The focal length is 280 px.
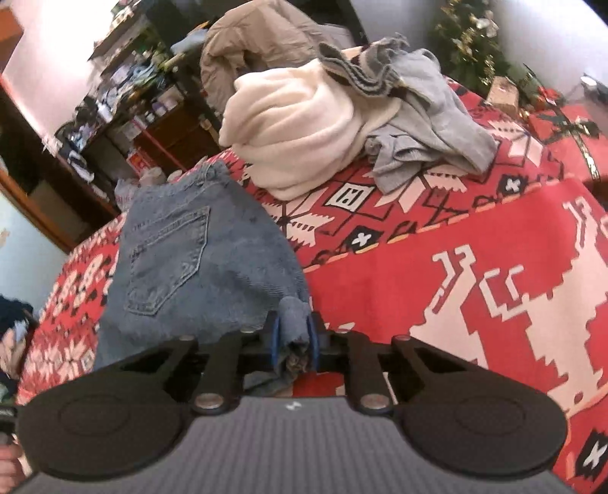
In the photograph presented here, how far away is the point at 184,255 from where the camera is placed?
25.6 centimetres

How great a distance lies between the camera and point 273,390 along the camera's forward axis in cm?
14.1

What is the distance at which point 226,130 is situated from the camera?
0.249m

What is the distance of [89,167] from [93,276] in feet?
6.266

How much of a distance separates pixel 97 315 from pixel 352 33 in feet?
4.937

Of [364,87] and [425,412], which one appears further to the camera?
[364,87]

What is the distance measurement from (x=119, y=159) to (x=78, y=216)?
979mm

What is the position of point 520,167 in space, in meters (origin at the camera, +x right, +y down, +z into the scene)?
(0.183, -0.066, 0.164)

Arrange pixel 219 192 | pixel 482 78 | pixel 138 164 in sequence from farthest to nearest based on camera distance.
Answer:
pixel 138 164 > pixel 482 78 > pixel 219 192

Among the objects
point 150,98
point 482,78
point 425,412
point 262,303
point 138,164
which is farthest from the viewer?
point 138,164

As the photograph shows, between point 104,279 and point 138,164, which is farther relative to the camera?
point 138,164

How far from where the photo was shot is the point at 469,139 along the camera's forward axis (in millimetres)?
180

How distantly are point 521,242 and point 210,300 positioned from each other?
0.209 metres

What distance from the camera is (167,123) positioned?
1.569m

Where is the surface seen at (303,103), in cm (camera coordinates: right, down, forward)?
(1.0, -12.5, 22.0)

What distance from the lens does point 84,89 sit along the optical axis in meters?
1.576

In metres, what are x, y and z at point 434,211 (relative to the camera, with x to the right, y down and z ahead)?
(0.103, -0.028, 0.186)

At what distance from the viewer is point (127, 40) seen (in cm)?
134.9

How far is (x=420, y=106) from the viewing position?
8.53 inches

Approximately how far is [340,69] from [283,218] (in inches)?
6.11

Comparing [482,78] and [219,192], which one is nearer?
[219,192]

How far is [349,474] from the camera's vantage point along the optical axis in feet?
0.114

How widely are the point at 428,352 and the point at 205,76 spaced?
3.784ft
